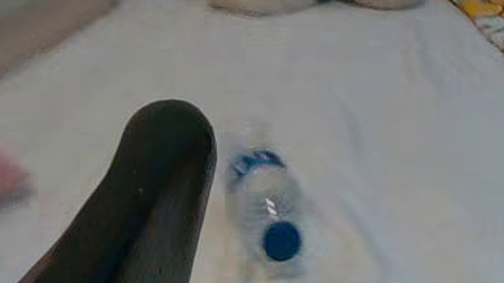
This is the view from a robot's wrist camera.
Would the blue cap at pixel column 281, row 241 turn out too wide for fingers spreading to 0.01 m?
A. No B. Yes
B
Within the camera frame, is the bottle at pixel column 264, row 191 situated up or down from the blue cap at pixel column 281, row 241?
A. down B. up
B
